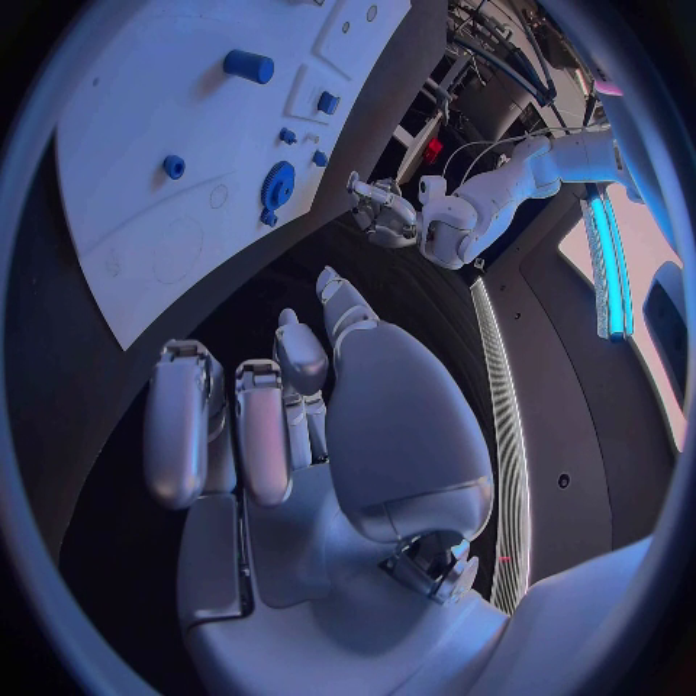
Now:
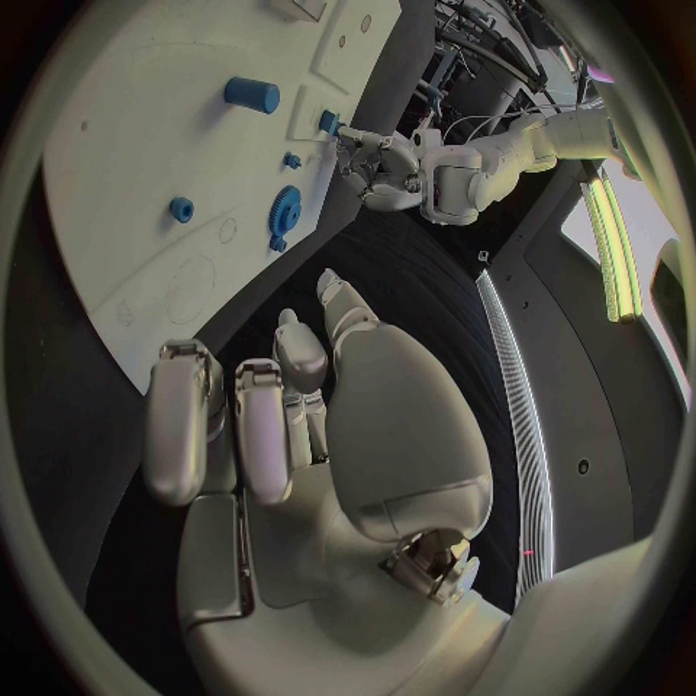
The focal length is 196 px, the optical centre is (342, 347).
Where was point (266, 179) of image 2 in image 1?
[260, 150]
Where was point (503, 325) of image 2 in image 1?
[494, 334]
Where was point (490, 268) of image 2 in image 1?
[485, 277]
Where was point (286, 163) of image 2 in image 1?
[281, 138]
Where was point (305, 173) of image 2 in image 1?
[300, 151]
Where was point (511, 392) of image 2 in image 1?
[497, 401]
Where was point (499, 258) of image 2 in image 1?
[495, 267]
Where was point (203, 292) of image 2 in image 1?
[190, 254]
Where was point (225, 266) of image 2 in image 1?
[214, 231]
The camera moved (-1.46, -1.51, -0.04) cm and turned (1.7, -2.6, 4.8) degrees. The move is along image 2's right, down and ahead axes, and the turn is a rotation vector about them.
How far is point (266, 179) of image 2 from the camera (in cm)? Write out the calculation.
Same point in image 1: (260, 150)
Lens distortion: too large to triangulate
Depth by eye ≈ 17.5 cm
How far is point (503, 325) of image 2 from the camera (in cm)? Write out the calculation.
Same point in image 1: (494, 334)
Lens distortion: too large to triangulate
Depth by eye ≈ 169.6 cm
